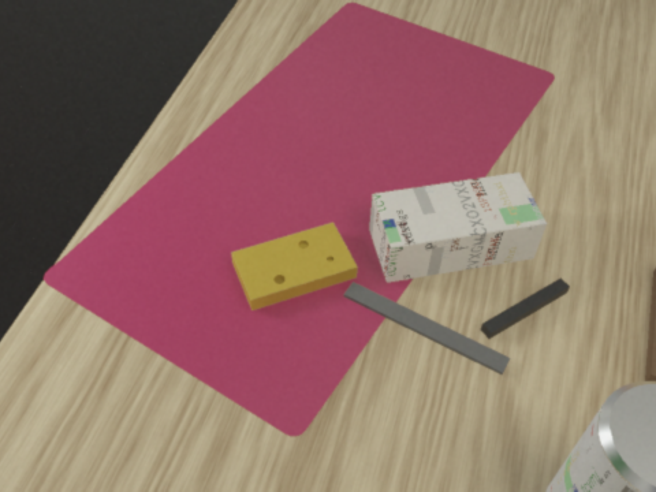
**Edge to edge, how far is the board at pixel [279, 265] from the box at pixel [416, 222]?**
Around 2.2 centimetres

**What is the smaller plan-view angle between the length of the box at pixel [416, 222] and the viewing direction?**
Around 77 degrees

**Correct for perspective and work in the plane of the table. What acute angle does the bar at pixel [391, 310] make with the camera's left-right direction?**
Around 31 degrees

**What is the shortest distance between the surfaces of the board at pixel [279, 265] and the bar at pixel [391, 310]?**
Around 0.5 centimetres

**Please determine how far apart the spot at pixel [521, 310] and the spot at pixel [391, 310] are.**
Around 9.7 centimetres

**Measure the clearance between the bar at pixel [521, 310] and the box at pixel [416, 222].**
Around 2.9 centimetres

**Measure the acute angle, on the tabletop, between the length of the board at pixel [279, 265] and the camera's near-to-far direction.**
Around 67 degrees

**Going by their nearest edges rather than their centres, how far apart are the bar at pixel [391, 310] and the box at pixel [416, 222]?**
Around 1.5 centimetres

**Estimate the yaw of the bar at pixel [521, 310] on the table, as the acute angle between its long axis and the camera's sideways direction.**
Around 33 degrees

